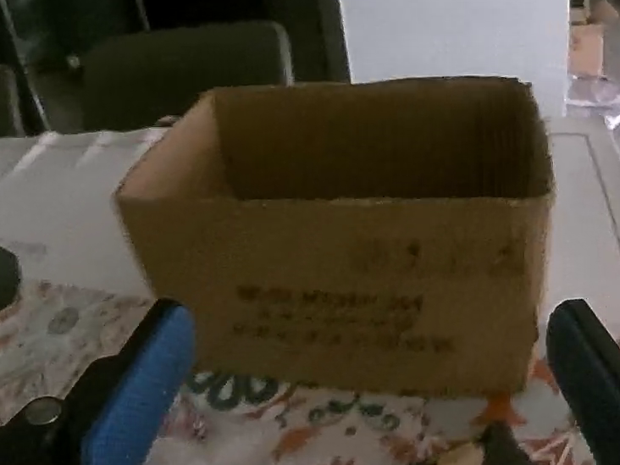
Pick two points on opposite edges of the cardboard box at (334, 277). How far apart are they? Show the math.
Real size ~ 20.3 cm
Edges: (334, 84), (334, 386)
Apparent size = 386 - 84 = 302 px
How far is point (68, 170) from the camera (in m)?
0.62
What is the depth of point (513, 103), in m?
0.34
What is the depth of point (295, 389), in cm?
32.3
